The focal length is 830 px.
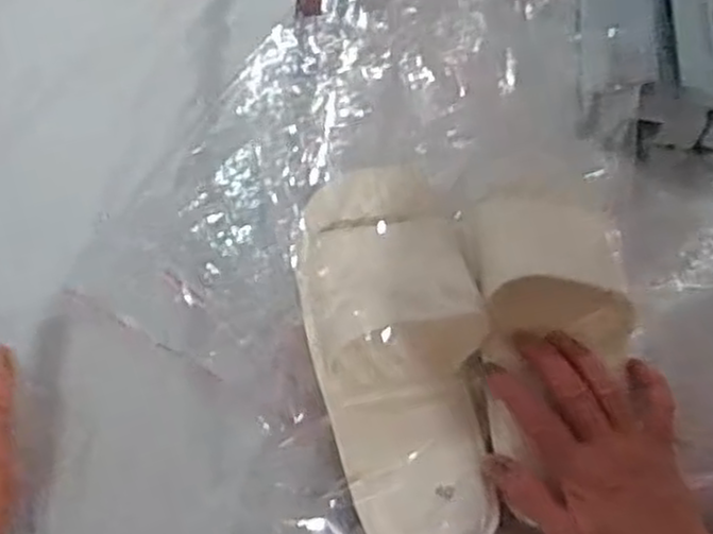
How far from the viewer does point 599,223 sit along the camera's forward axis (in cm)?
55.3

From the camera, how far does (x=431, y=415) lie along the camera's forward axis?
494mm

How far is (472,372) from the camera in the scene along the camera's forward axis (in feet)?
1.717

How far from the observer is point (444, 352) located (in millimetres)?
503

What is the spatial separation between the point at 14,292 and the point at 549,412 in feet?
1.127

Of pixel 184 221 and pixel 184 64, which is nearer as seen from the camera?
pixel 184 221

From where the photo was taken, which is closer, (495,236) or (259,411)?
(259,411)

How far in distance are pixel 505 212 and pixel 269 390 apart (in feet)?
0.644

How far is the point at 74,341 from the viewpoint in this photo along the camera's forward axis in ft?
1.693

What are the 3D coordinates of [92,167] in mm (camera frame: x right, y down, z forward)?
(-199, -74, 610)

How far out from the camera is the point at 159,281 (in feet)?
1.778

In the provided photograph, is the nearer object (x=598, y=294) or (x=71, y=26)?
(x=598, y=294)

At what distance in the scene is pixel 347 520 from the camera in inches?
18.27

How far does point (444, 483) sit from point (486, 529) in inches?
1.27

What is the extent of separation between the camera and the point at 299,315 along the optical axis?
1.700 feet

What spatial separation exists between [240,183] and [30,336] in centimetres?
17.4

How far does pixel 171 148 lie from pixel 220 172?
0.052 metres

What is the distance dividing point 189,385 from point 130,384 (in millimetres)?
37

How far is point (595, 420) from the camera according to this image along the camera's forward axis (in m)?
0.488

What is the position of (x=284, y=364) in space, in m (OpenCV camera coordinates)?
(-0.046, 0.060, 0.509)

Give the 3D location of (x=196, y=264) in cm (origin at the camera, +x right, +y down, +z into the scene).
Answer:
(-10.8, -0.1, 54.8)

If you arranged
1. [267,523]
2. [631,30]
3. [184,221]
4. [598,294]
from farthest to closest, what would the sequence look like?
[631,30]
[184,221]
[598,294]
[267,523]

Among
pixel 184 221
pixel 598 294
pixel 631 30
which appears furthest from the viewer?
pixel 631 30
